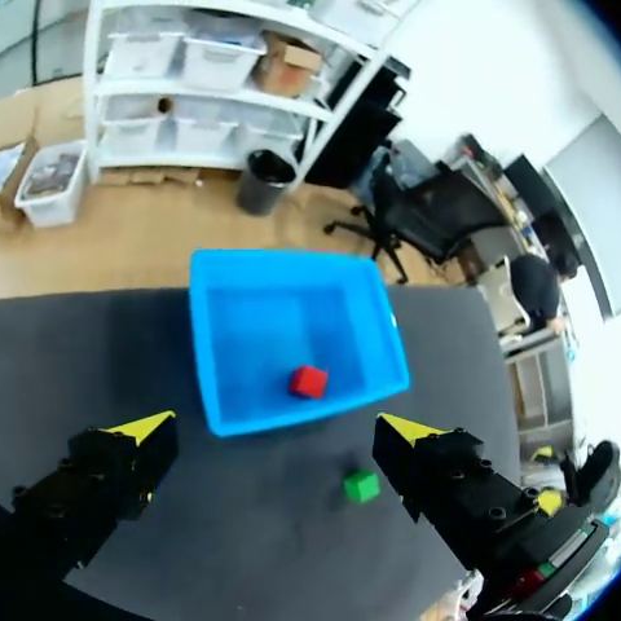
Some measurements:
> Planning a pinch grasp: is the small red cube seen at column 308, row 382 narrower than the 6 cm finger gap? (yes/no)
Yes.
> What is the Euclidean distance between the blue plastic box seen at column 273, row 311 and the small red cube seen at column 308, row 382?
About 10 cm.
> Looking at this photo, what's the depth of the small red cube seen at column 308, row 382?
About 29 cm.
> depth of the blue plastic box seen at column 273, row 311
About 33 cm.
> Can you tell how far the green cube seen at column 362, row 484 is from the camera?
About 26 cm.
